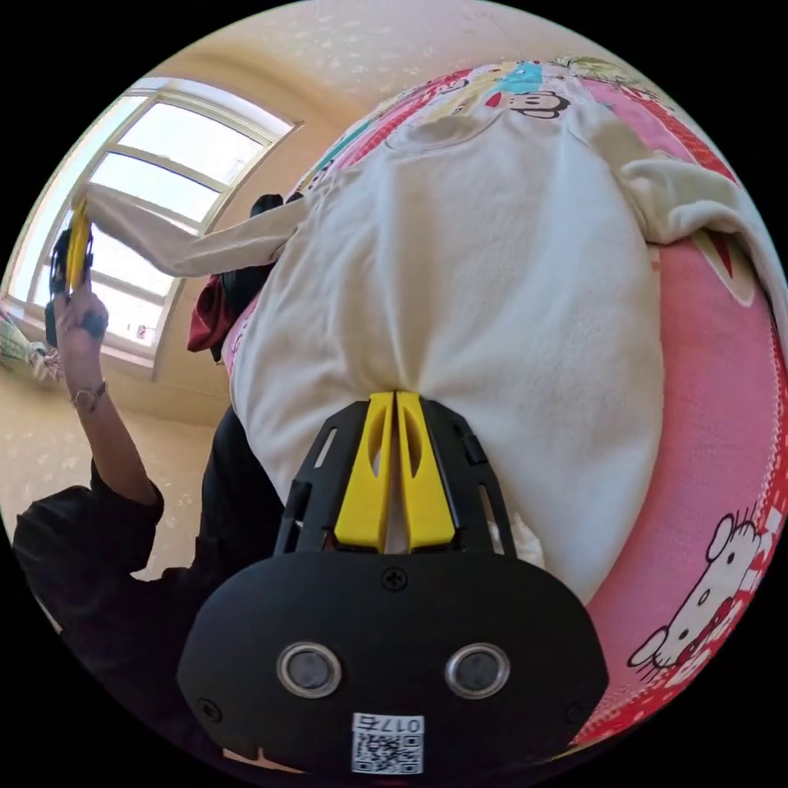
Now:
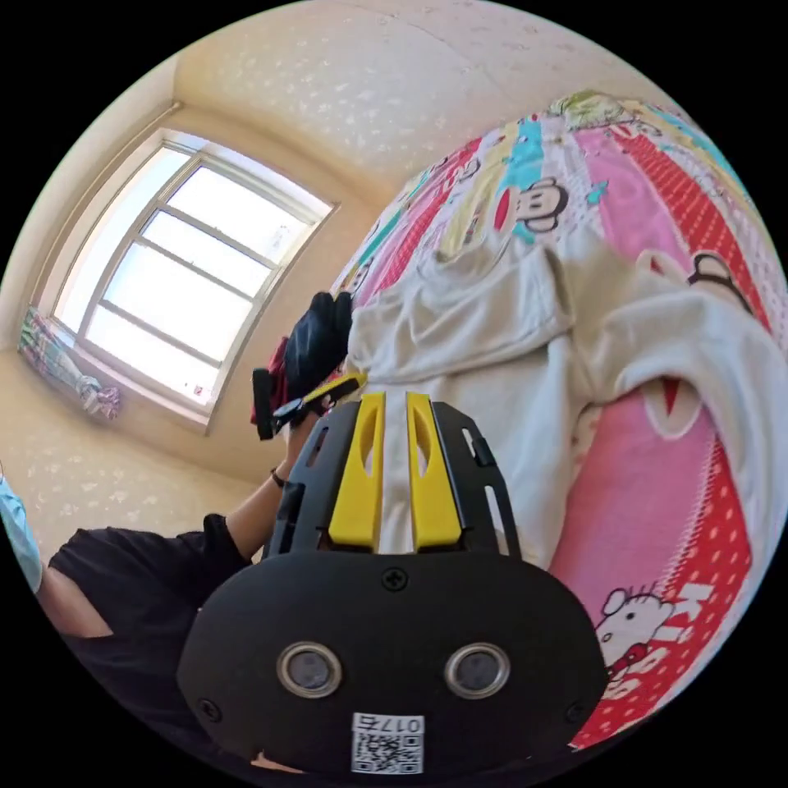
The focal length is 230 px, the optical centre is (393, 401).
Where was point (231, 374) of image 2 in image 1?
[174, 307]
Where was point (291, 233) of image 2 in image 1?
[246, 155]
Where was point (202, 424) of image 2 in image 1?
[147, 368]
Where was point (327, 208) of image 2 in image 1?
[288, 128]
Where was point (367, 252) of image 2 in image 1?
[327, 158]
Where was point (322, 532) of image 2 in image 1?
on the gripper
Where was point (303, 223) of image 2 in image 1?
[259, 144]
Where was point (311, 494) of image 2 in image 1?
on the gripper
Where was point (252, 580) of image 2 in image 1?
on the gripper
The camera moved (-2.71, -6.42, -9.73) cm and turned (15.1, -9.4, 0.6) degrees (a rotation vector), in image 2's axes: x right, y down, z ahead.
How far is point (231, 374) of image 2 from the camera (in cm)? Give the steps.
Same point in image 1: (174, 307)
Lens distortion: too large to triangulate
Depth by eye ≈ 132.2 cm
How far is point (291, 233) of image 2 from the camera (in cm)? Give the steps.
Same point in image 1: (246, 155)
Lens distortion: too large to triangulate
Depth by eye ≈ 142.5 cm
